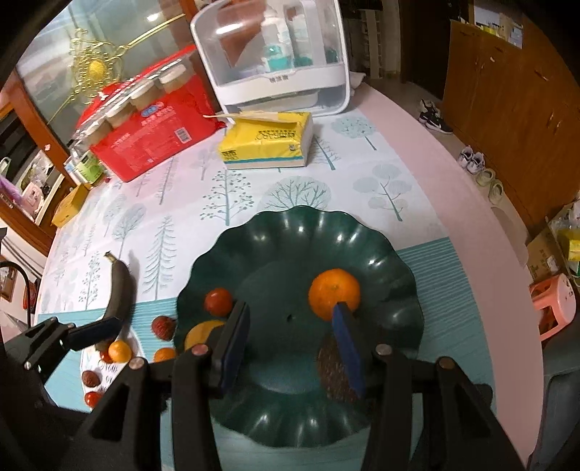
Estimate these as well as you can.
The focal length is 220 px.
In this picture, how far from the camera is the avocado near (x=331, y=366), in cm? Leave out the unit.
13.5

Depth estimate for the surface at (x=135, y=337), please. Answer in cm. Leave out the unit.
22.7

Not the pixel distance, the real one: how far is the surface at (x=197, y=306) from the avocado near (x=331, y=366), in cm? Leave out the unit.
15.1

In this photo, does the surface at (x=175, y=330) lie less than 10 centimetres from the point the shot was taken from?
No.

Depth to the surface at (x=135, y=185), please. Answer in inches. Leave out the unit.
15.9

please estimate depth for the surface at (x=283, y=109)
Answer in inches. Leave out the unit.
14.4

